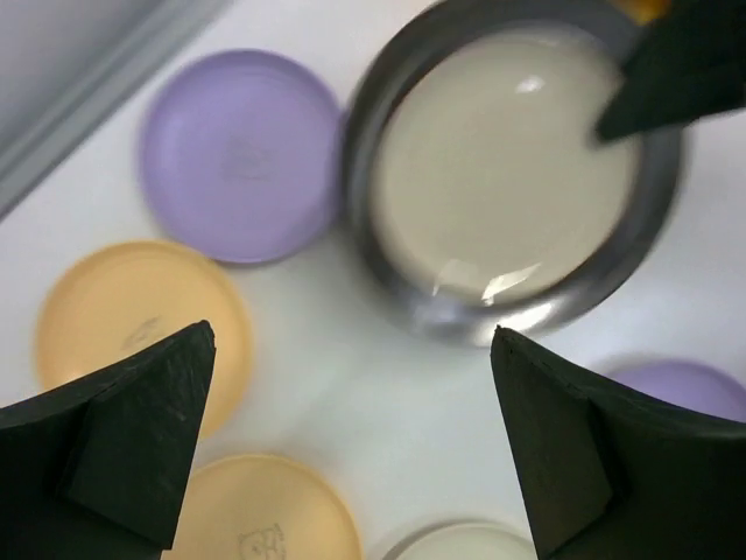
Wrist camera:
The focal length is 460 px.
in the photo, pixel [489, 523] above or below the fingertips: below
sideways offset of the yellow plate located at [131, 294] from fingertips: 226 mm left
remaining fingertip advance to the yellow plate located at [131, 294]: 188 mm
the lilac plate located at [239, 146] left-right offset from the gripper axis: 124 mm left
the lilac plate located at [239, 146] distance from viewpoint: 439 mm
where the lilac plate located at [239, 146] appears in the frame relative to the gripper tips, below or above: above
